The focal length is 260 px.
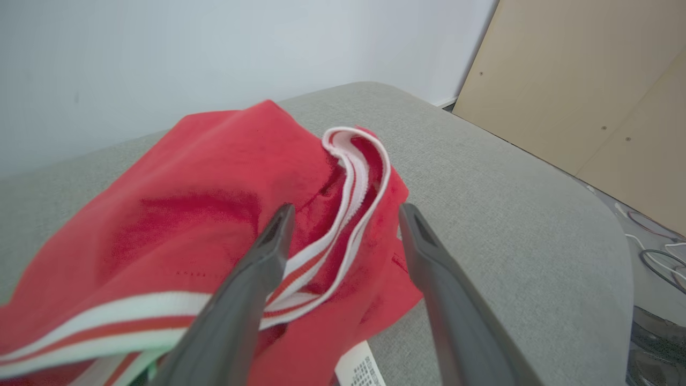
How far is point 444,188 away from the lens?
11.35 inches

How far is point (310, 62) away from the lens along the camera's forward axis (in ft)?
1.80

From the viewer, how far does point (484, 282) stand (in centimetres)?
21.4

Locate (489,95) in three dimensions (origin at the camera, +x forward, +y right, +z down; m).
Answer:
(1.101, 0.623, -0.469)

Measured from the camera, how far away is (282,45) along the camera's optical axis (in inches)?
19.08

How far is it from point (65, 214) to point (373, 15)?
0.66 m

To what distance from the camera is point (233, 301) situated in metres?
0.07

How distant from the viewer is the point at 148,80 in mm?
372

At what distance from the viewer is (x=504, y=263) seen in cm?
23.5

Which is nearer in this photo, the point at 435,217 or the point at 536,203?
the point at 435,217

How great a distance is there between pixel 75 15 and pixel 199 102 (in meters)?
0.18

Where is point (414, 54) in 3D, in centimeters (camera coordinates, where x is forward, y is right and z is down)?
(78.4, 21.3, -45.7)

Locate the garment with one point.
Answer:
(214, 183)

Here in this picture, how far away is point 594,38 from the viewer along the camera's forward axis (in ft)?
2.64

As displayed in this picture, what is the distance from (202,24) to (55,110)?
22.8 centimetres

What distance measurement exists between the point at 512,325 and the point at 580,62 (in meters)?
1.12

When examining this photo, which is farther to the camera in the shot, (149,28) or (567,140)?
(567,140)
